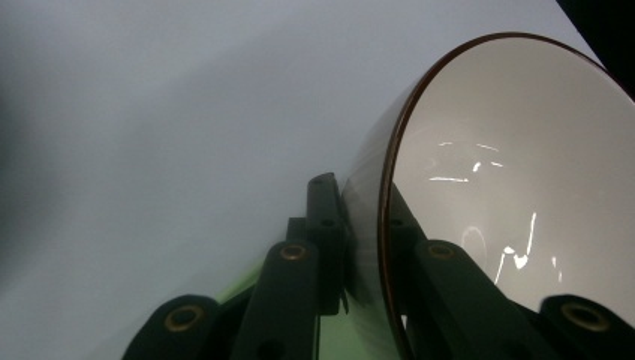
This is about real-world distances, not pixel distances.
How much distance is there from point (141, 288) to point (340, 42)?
0.523 feet

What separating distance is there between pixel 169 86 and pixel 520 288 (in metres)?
0.171

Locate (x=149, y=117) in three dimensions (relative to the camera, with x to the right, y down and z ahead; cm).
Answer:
(-7.3, -2.7, 14.1)

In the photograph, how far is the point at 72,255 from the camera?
0.397 feet

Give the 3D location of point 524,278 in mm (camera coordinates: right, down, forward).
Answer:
(82, 39, 126)

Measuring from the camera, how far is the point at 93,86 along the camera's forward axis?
13.5cm

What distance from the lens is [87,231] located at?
12.4 centimetres

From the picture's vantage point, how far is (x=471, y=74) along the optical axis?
0.312ft

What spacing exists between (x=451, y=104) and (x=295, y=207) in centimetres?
8.3

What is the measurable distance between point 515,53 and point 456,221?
0.064 m

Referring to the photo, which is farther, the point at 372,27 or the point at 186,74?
the point at 372,27

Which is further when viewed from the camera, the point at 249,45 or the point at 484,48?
the point at 249,45

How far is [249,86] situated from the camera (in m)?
0.161

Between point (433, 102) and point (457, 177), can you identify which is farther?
point (457, 177)

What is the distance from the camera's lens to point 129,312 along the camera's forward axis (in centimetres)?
12.4

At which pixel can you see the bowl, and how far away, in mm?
(509, 188), 123 mm

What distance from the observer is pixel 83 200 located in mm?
126

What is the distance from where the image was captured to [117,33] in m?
0.143
